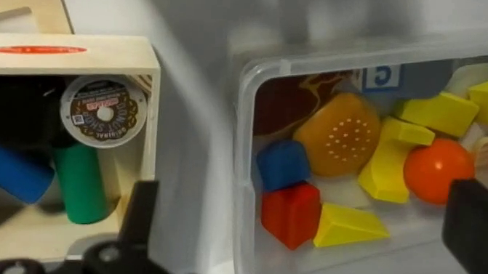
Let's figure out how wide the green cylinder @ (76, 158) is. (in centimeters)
Probably around 2.8 centimeters.
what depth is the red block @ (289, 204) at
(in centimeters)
Approximately 39.3 centimeters.
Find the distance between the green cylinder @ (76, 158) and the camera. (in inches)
13.8 inches, roughly.
